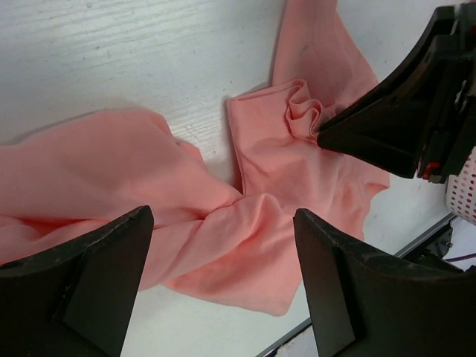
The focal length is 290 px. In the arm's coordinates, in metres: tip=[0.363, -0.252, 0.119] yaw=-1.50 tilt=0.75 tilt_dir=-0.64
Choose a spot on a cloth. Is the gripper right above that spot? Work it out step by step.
Cloth: at (224, 248)
Going straight down, the gripper lands at: (179, 180)
Offset right in the picture ≈ 0.021 m
Offset up in the picture ≈ -0.047 m
Picture right, in the arm's axes = (cos(yaw), sin(yaw)) = (cos(-1.50), sin(-1.50)) = (0.071, -0.997)
Picture up, in the arm's axes = (-sin(yaw), cos(yaw)) = (0.997, 0.071)
Move = offset right × picture right + offset up × picture up = 0.021 × (0.071, -0.997) + (-0.047) × (0.997, 0.071) = (-0.045, -0.024) m
Target = tip + move = (0.363, -0.252) + (-0.045, -0.024) = (0.318, -0.276) m
Distance to move = √((-0.045)² + (-0.024)²) = 0.051 m
Lined up (within 0.02 m)? 0.051 ≥ 0.02, so no
